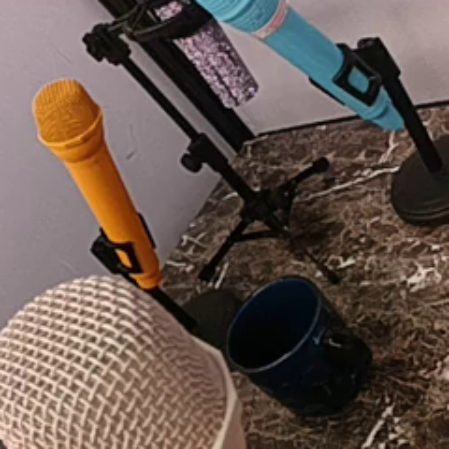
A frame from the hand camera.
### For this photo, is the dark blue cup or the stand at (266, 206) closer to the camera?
The dark blue cup.

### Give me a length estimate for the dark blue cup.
0.116 m.

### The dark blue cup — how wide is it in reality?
0.080 m.

